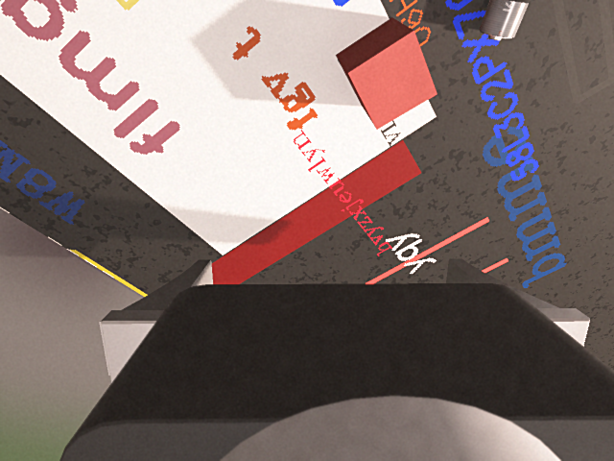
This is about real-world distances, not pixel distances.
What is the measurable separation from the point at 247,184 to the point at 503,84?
0.321 feet

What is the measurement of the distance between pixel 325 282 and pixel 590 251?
0.447 ft

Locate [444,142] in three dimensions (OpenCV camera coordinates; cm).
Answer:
(5.2, -3.3, 14.1)

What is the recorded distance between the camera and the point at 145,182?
0.137 m

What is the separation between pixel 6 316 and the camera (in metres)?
0.172

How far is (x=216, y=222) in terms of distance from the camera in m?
0.152

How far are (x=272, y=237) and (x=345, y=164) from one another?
0.045 metres

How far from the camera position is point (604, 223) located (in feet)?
0.586

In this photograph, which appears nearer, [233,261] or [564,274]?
[233,261]

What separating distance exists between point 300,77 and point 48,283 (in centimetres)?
13.9

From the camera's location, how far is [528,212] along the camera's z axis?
169 millimetres

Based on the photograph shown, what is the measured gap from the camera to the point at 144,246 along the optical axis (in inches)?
6.11

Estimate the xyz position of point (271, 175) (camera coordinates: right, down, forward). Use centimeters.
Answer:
(-1.3, -2.1, 14.1)

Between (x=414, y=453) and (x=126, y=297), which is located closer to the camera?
(x=414, y=453)

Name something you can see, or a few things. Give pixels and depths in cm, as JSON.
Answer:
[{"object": "cube", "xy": [388, 72], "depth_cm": 10.3}]

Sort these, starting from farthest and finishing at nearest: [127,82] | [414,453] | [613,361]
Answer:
1. [613,361]
2. [127,82]
3. [414,453]

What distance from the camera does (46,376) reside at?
0.667 ft

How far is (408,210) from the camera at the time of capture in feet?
0.524
